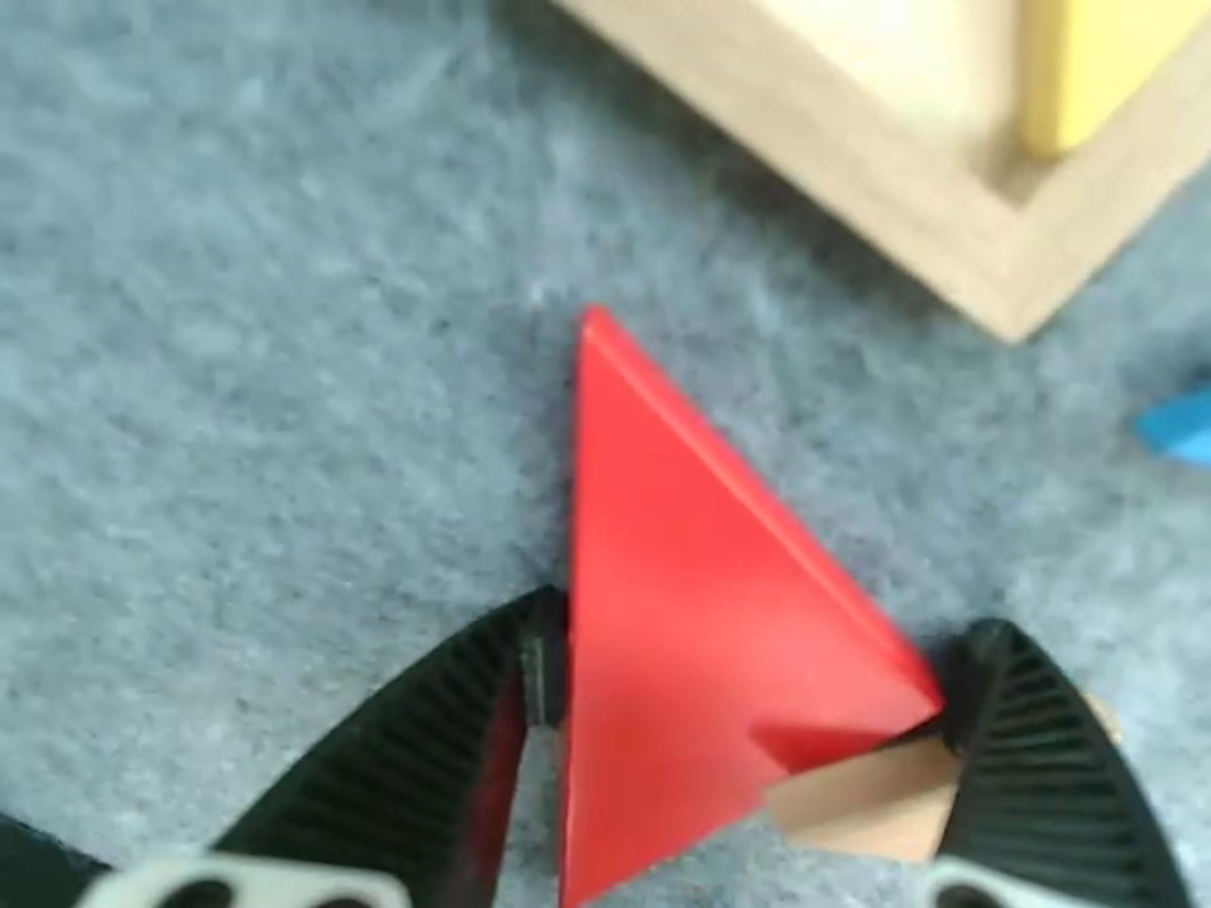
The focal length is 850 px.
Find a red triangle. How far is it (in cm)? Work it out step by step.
Position in the image: (738, 666)
Endpoints: (572, 607), (884, 618)
Span in the image = sqrt((884 - 572)^2 + (618 - 607)^2) = 312 px
Real span ≈ 3.7 cm
Depth = focal length * real span / span in the image = 850 * 3.7 / 312 = 10.1 cm
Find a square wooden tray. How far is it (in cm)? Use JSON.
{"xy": [918, 180], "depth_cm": 6.6}
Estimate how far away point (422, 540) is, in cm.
9.9
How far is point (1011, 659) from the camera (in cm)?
9.9
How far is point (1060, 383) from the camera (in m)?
0.085
